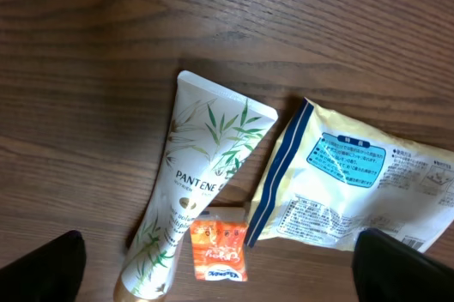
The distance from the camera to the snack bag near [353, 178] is 22.0cm.
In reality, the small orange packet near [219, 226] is 4.4cm wide.
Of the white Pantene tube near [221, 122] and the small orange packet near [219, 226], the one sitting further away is the small orange packet.
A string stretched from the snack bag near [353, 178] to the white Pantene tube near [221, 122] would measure 11.6cm.
